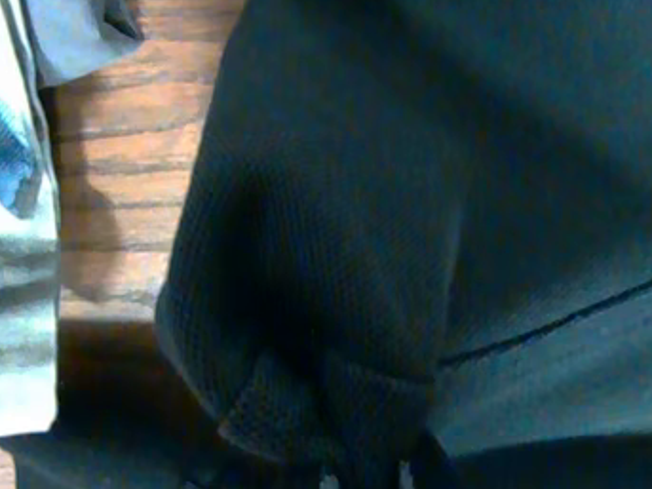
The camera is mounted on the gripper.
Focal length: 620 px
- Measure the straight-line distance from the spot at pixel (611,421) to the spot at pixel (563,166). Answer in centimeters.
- 7.8 cm
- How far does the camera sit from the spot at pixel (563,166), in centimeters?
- 15.6 cm
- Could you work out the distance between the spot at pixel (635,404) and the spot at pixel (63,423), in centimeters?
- 16.5 cm
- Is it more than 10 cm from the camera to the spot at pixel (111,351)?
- yes
